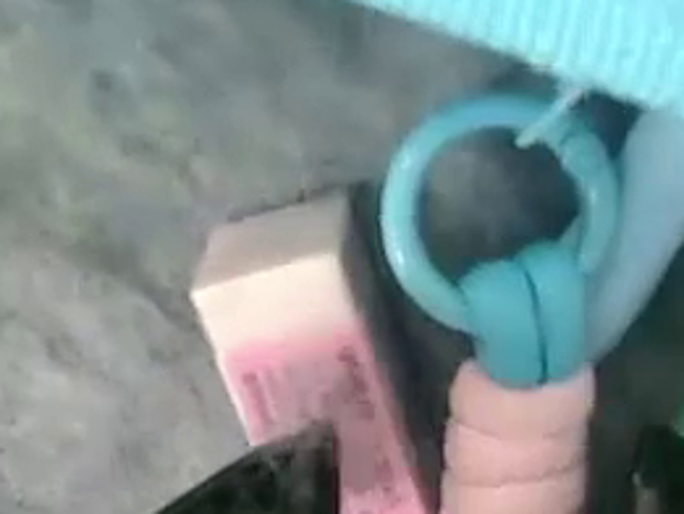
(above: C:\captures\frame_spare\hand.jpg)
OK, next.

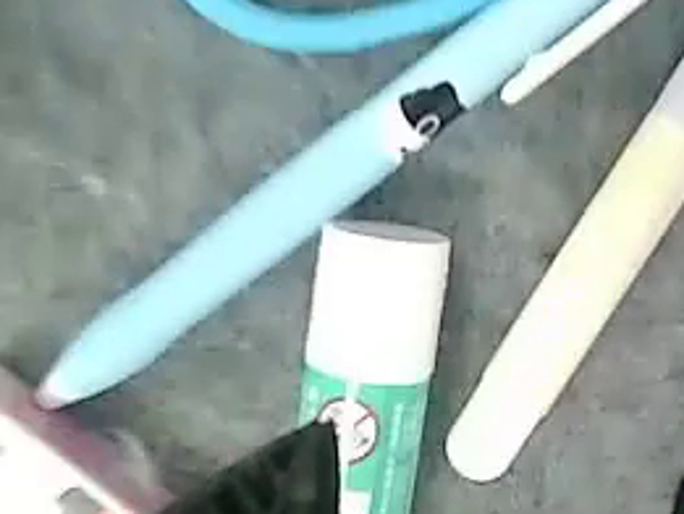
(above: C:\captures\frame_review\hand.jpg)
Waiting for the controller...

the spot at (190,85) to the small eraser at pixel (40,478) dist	69 mm
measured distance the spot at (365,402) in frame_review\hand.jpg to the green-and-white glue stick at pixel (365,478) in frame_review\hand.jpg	12 mm
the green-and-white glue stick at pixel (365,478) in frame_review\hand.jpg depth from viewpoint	187 mm
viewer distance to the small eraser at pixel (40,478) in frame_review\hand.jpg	193 mm
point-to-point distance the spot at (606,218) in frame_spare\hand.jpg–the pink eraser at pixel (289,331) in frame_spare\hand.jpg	36 mm
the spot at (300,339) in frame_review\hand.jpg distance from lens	203 mm
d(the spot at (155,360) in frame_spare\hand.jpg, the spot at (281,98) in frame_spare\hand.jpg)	38 mm
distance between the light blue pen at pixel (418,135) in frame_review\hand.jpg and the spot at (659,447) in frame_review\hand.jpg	68 mm
